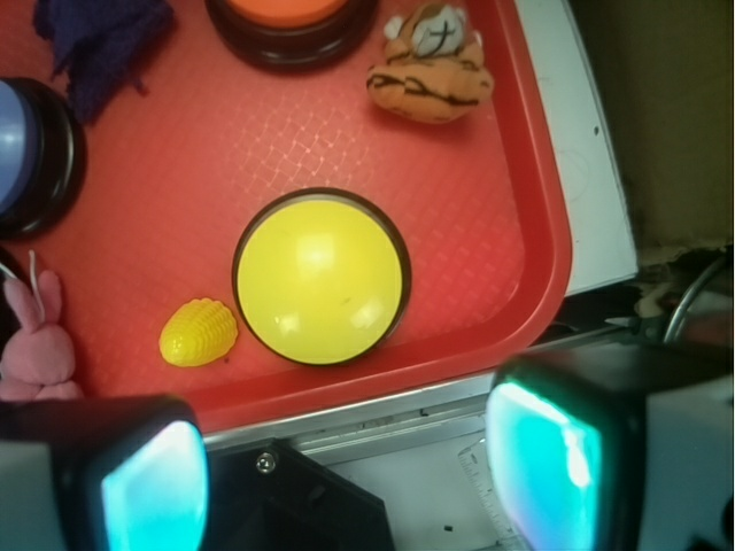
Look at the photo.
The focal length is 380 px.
[INFO] more remote of pixel (588, 36) and pixel (701, 140): pixel (588, 36)
[INFO] pixel (149, 145)–pixel (369, 195) distance (millimetres): 113
[INFO] pixel (694, 146) z-depth (millimetres): 159
[INFO] pixel (667, 186) distance to camera (millimetres): 178
[INFO] pixel (318, 478) depth value (millimetres): 173
